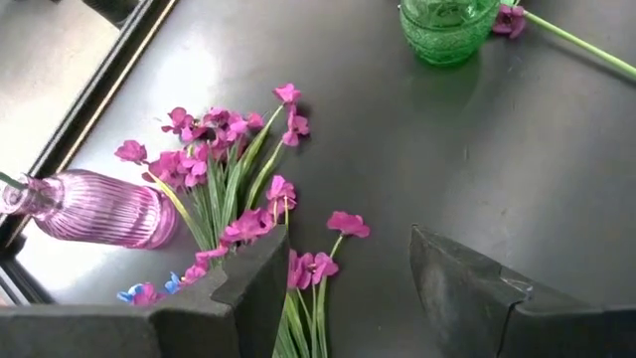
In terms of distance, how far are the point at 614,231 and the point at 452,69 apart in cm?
17.2

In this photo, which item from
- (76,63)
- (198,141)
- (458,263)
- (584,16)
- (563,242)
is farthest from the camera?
(76,63)

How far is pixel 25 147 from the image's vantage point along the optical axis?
1.789m

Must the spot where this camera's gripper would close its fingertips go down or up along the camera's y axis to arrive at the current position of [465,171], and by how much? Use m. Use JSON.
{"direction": "up", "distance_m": 0.028}

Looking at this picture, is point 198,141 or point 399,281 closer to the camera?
point 399,281

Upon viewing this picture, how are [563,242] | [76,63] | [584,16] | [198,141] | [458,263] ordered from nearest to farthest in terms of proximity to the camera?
[458,263] → [563,242] → [584,16] → [198,141] → [76,63]

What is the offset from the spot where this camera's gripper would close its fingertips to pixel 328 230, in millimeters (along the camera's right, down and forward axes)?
(-3, 23, 171)

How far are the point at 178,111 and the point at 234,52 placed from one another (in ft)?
0.307

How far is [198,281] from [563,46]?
1.065ft

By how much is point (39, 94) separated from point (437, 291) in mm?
2522

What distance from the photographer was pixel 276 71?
1.130 ft

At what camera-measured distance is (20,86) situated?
1.951m

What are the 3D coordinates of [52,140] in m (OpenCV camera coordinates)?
(-0.344, -0.053, 0.408)

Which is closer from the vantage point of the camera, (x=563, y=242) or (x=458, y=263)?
(x=458, y=263)

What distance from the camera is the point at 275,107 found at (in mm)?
332

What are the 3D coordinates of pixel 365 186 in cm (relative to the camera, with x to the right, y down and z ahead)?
(3.9, 0.4, 28.1)

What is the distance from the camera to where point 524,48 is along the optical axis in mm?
270

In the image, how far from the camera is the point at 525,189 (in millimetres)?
242

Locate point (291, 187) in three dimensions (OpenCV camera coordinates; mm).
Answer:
(-27, 5, 295)

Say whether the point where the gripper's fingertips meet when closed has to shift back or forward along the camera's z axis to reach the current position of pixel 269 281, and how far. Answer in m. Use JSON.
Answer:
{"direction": "back", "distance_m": 0.032}

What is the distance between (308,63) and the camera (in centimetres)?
33.4

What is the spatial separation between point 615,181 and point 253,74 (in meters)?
0.332

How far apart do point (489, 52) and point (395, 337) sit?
0.251 m

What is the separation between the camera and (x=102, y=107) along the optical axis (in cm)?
40.9

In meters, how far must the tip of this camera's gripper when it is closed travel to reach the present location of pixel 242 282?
0.051

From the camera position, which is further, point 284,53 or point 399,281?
point 284,53

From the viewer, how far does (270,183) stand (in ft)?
1.010
